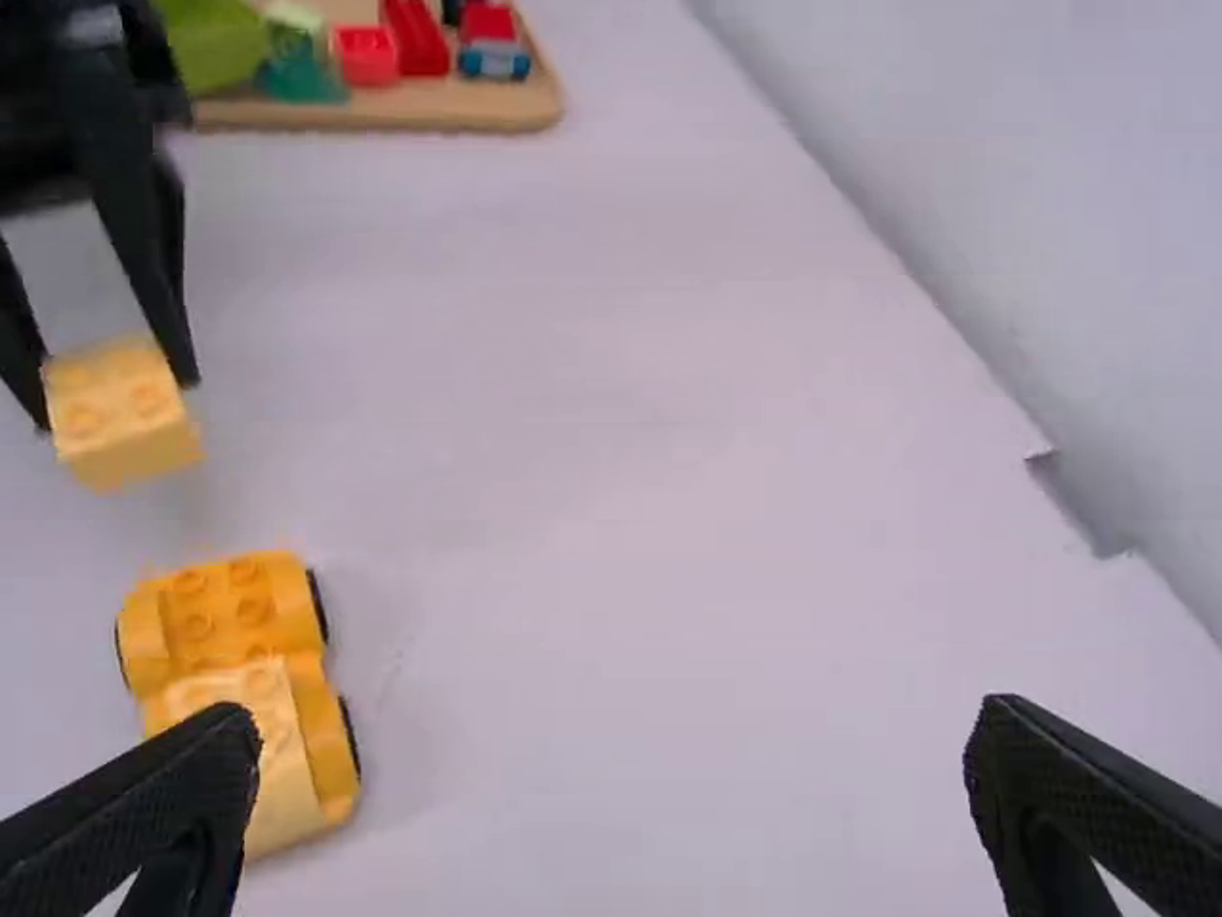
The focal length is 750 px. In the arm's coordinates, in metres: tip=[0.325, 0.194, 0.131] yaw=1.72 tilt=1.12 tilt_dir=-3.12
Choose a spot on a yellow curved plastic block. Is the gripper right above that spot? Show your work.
Yellow curved plastic block: pixel (125, 428)
Going straight down, the gripper lands at: (480, 913)
Offset right in the image ≈ -0.115 m
Offset up in the image ≈ 0.099 m
Image right, in the arm's axes = (cos(yaw), sin(yaw)) = (cos(1.72), sin(1.72)) = (-0.149, 0.989)
Image up, in the arm's axes = (-sin(yaw), cos(yaw)) = (-0.989, -0.149)
Move = offset right × image right + offset up × image up = -0.115 × (-0.149, 0.989) + 0.099 × (-0.989, -0.149) = (-0.081, -0.128) m
Target = tip + move = (0.325, 0.194) + (-0.081, -0.128) = (0.244, 0.066) m
Length of the move = √((-0.081)² + (-0.128)²) = 0.151 m
Lined up (within 0.02 m)? 0.151 ≥ 0.02, so no
